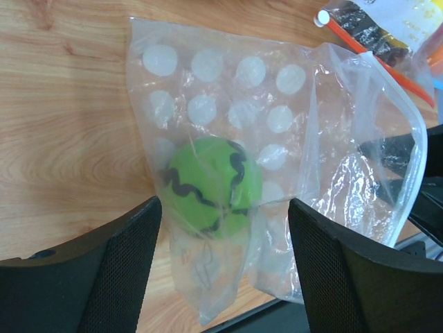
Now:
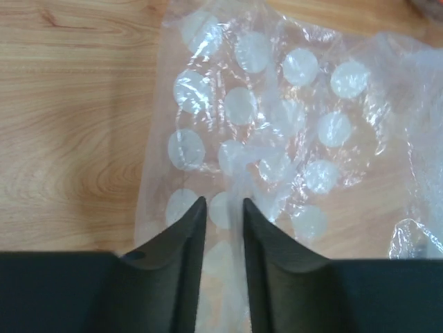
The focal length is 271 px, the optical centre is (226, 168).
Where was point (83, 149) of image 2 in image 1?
[84, 144]
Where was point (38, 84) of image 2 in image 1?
[55, 94]
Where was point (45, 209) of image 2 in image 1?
[49, 188]
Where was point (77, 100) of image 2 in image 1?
[83, 108]
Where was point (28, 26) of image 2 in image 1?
[53, 53]
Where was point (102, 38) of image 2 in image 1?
[105, 65]
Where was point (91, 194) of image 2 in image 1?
[87, 180]
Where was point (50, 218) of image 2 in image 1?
[53, 196]
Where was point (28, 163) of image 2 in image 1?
[41, 151]
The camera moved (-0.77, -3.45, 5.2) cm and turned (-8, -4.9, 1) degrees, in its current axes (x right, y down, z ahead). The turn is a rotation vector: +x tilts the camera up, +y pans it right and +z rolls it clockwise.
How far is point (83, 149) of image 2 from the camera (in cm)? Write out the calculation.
Same point in image 1: (84, 144)
Lens distortion: small
Corrected for the turn = (84, 144) rotated by (8, 4.9, -1) degrees = (109, 109)
Parallax in y = 109 − 149 = -40 px
Pixels from centre = 109 − 168 = -59 px
Depth = (focal length × move down − pixels from centre × move ahead) ÷ parallax = (271 × (-3.45) − (-59) × 5.2) ÷ (-40) = (-934.95 − (-306.8)) ÷ (-40) = -628.15 ÷ (-40) = 15.7 cm
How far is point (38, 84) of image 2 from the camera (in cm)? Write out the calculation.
Same point in image 1: (55, 94)
Lens distortion: small
Corrected for the turn = (55, 94) rotated by (8, 4.9, -1) degrees = (77, 59)
Parallax in x = 77 − 38 = 39 px
Pixels from centre = 77 − 226 = -149 px
Depth = (focal length × move right − pixels from centre × move ahead) ÷ parallax = (271 × (-0.77) − (-149) × 5.2) ÷ 39 = (-208.67 − (-774.8)) ÷ 39 = 566.13 ÷ 39 = 14.5 cm
